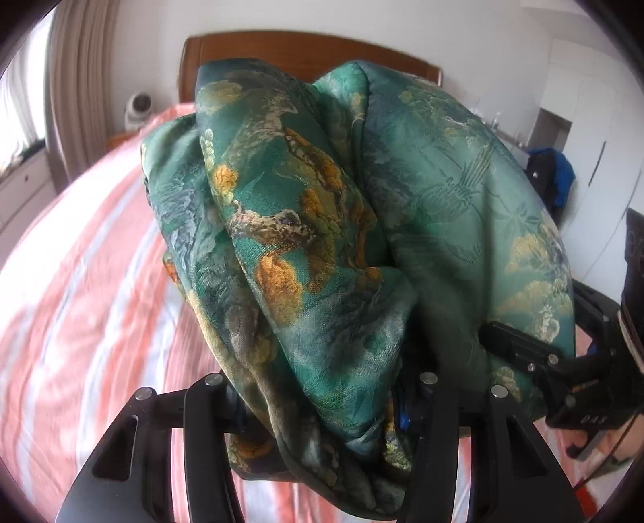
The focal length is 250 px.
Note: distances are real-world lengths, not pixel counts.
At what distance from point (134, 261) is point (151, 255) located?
32 millimetres

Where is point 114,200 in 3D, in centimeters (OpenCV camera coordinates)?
(-48.0, -15.3, 41.2)

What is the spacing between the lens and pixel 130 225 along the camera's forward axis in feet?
1.233

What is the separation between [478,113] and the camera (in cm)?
176.0

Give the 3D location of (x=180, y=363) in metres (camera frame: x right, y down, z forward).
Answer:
(-0.164, 0.114, 0.241)

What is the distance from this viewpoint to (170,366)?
23.4cm

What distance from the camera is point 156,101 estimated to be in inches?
48.24

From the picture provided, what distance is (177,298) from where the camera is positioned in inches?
11.90

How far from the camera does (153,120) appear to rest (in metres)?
1.086

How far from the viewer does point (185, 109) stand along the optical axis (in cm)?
115.6

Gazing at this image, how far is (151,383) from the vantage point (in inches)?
8.35

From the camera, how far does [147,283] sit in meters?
0.305

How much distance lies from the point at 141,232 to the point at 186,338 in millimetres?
250

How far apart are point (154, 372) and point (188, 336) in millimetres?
67

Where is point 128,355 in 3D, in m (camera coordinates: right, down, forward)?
(-0.240, 0.111, 0.224)

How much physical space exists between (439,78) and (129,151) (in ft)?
7.598
